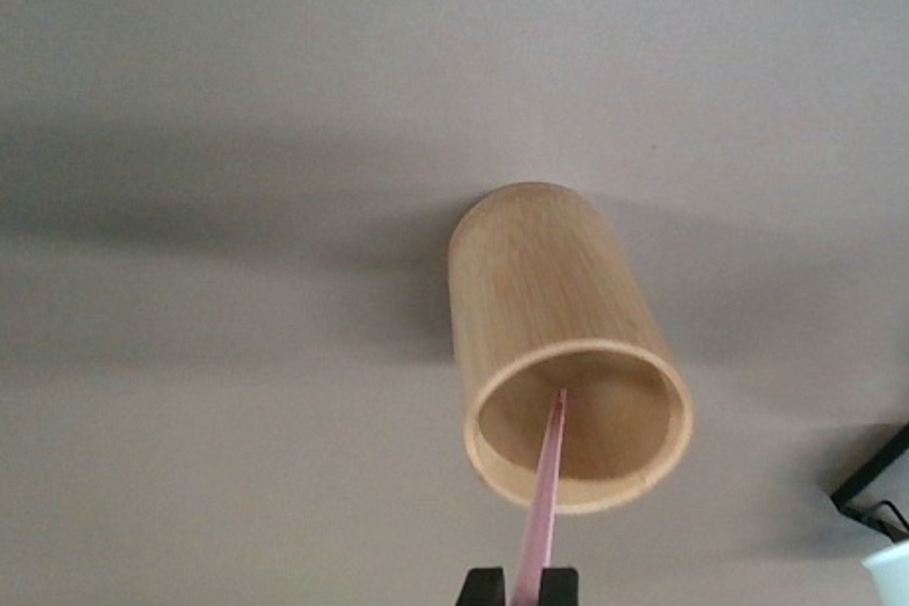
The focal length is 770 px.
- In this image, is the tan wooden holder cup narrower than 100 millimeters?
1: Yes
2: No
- 1
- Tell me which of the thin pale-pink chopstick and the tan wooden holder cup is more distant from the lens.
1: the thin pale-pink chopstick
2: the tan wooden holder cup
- 2
